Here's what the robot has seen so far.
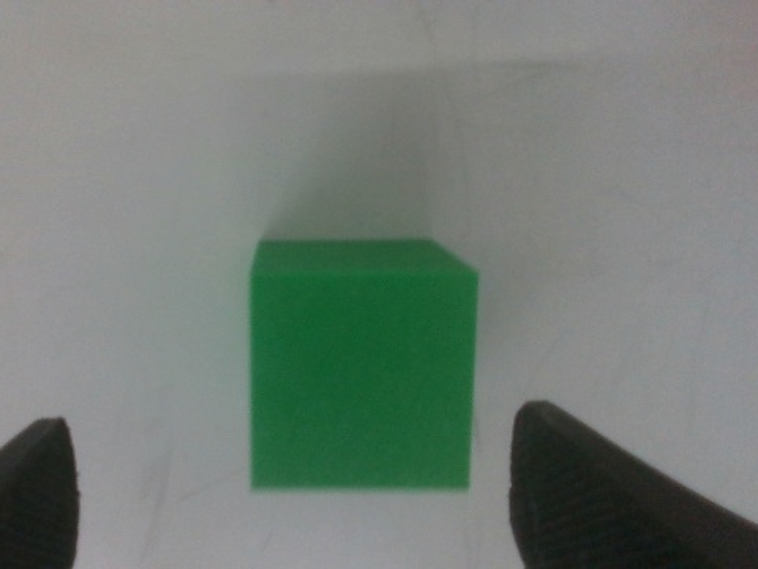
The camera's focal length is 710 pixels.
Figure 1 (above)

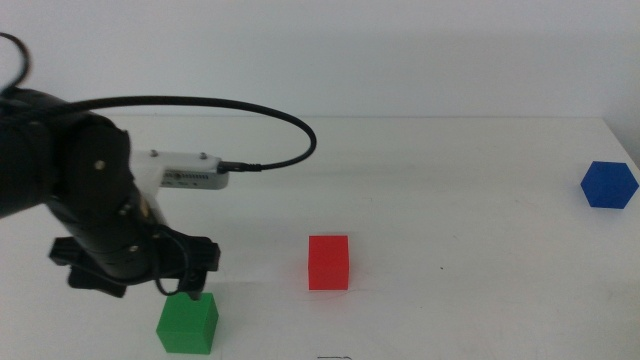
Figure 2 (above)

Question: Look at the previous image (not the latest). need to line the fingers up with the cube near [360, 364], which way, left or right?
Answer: Right, judging by the image.

